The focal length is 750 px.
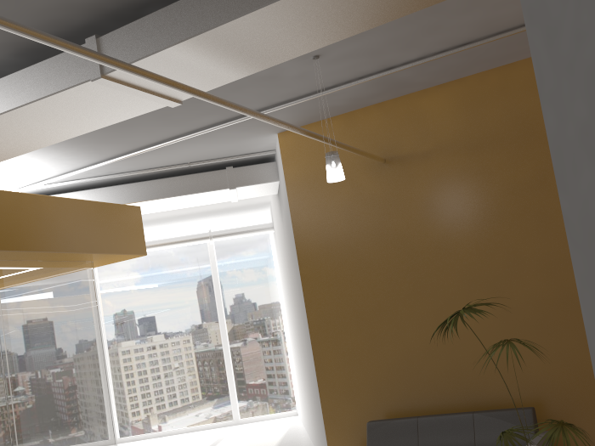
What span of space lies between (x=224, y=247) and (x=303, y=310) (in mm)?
8029

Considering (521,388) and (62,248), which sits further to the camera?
(62,248)

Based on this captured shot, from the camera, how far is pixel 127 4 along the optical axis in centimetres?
562

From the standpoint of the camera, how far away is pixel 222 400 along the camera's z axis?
17.2 m

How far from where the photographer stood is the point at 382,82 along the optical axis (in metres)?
8.54

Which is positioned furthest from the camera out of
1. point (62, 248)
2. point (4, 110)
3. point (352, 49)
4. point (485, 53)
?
point (62, 248)

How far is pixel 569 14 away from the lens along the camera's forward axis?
4.75 feet

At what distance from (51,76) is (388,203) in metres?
4.58

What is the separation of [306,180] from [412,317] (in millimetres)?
2201

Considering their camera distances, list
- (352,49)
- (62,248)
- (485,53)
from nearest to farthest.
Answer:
(352,49) → (485,53) → (62,248)

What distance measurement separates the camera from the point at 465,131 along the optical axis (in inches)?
347

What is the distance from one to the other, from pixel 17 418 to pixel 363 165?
5.07 m

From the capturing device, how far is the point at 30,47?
6.06m

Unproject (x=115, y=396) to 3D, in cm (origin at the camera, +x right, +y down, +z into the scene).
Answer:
(-422, 401, 1708)

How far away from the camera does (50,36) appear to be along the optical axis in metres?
4.29

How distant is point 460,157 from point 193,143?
333 centimetres

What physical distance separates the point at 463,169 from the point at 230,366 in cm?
998

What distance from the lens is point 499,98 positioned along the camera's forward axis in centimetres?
866

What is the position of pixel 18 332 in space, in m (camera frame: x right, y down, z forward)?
(-3.30, 1.29, 8.71)

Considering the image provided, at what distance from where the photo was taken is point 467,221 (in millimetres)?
8725

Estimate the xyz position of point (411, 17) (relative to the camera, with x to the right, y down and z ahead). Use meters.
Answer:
(1.01, -1.81, 6.82)

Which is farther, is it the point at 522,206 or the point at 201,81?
the point at 522,206
